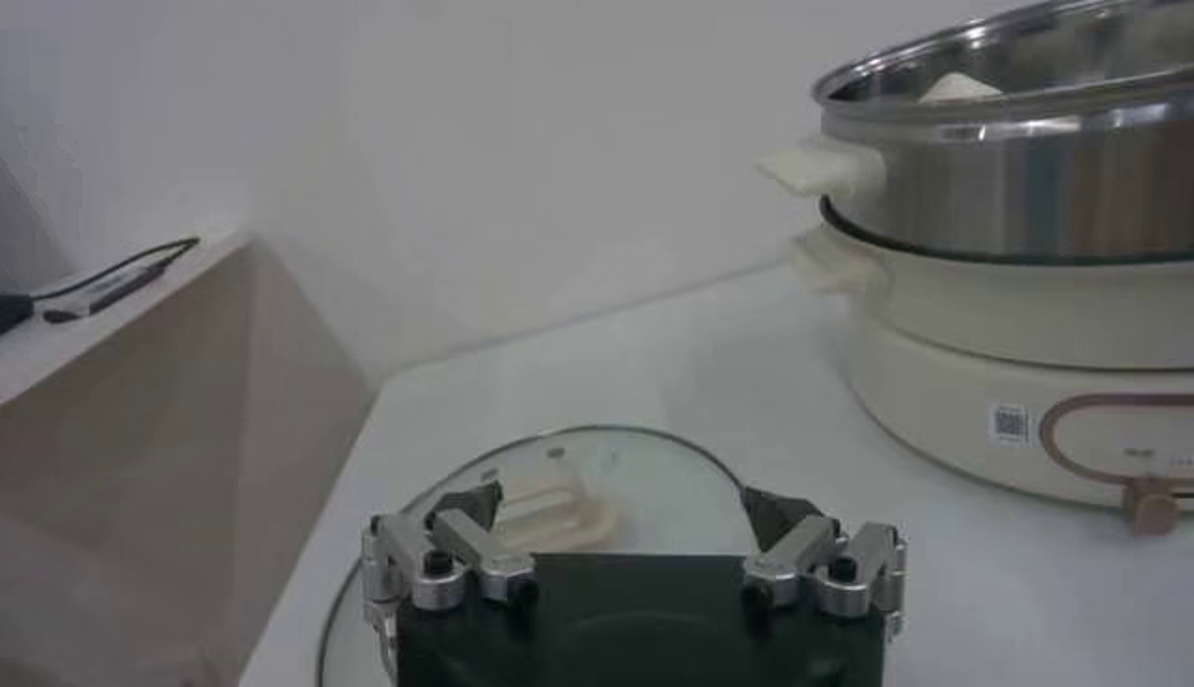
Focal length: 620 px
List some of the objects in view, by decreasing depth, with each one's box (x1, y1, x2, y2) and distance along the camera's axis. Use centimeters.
glass pot lid: [317, 426, 757, 687]; 44.6 cm
white electric cooker: [763, 0, 1194, 534]; 26.7 cm
stainless steel steamer pot: [813, 0, 1194, 265]; 24.6 cm

